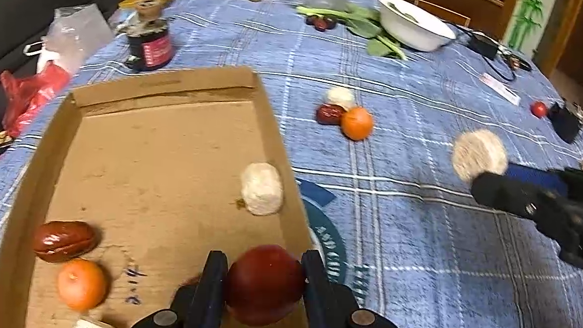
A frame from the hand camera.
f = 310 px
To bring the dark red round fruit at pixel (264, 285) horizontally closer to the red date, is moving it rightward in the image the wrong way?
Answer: Yes
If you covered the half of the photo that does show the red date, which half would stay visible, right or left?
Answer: Right
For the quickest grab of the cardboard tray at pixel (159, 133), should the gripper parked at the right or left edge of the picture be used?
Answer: Left
